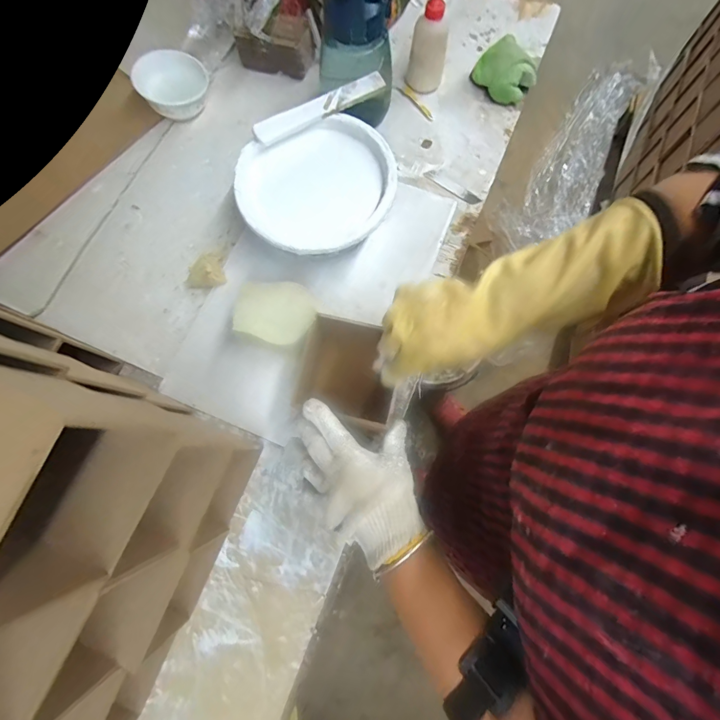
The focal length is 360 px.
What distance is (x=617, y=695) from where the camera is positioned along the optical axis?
0.154 meters

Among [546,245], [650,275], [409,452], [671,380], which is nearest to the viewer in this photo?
[671,380]

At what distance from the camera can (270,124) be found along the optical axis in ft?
1.684

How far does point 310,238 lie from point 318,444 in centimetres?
27.5

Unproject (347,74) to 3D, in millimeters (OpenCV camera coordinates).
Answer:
(-20, -449, 563)

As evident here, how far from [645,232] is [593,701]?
0.287m

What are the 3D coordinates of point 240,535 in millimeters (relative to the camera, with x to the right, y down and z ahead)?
(-155, 229, 467)

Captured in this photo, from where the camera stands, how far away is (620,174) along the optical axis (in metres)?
1.231

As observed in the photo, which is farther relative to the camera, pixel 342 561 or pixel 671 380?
pixel 342 561

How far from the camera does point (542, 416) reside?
0.830 feet

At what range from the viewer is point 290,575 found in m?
0.454

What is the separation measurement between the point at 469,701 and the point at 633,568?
18.5 cm

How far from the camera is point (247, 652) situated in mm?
435

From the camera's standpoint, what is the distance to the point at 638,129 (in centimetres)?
123.0

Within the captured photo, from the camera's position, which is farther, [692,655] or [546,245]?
[546,245]

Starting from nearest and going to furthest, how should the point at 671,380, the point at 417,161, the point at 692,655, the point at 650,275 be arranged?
the point at 692,655, the point at 671,380, the point at 650,275, the point at 417,161

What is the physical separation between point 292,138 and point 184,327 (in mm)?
320

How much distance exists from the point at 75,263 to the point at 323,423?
1.589ft

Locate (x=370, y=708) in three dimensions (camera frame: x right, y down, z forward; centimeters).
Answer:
(2.8, 95.9, 98.9)

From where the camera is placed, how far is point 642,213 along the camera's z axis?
0.871ft

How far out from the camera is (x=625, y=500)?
0.568 feet

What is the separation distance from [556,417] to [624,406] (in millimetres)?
48

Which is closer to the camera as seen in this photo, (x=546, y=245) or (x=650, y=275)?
(x=650, y=275)
